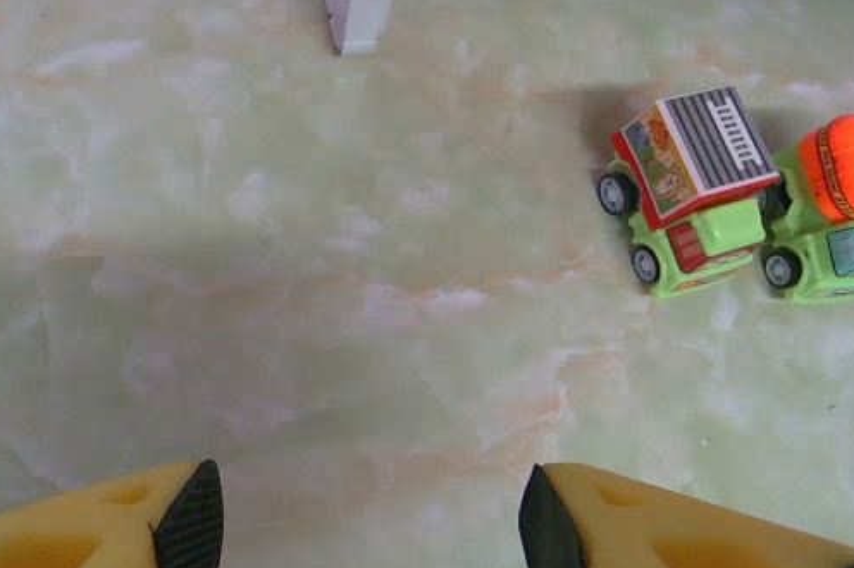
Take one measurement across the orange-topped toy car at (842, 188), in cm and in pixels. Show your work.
Real size ≈ 5.1 cm
Edges: (835, 297), (848, 117)
Size in pixels = √((848 − 835)² + (297 − 117)²) = 180 px
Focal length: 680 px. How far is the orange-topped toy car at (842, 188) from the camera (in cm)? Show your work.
Distance = focal length × real size ÷ size in pixels = 680 × 5.1 ÷ 180 = 19.3 cm
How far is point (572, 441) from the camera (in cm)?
18.0
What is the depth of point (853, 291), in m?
0.20
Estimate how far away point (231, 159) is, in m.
0.19
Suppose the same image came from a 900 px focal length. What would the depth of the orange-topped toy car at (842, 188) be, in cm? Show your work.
Distance = focal length × real size ÷ size in pixels = 900 × 5.1 ÷ 180 = 25.5 cm
